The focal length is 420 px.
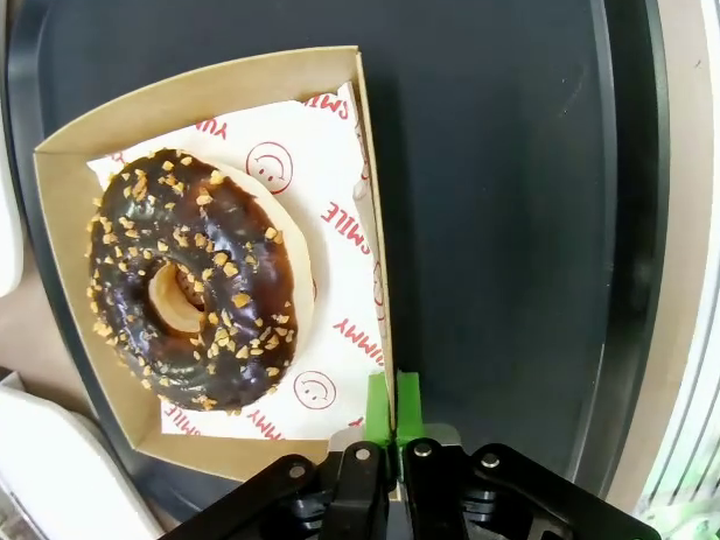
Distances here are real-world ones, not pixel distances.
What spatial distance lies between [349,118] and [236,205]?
1.69 inches

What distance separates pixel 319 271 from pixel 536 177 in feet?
0.257

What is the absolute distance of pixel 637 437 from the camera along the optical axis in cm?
14.5

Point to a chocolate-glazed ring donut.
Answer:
(193, 281)

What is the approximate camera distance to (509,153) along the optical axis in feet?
0.415

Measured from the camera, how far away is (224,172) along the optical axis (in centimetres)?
12.0

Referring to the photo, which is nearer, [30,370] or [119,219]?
[119,219]

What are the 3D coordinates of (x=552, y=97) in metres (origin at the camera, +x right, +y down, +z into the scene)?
(0.061, -0.055, 0.117)

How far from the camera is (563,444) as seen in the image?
0.157 m

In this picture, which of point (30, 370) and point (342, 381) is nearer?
point (342, 381)

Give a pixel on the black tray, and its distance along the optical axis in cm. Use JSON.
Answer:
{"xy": [502, 223], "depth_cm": 13.4}

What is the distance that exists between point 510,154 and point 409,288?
5.8 centimetres

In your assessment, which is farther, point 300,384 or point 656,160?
point 300,384

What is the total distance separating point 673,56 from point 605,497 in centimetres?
17.8

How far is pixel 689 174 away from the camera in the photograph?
4.33 inches

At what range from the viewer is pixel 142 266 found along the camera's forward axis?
0.128 metres

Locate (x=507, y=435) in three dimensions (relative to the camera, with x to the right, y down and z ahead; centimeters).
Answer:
(6.2, 6.9, 16.1)

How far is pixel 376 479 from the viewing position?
8.7cm

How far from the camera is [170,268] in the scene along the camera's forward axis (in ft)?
0.450
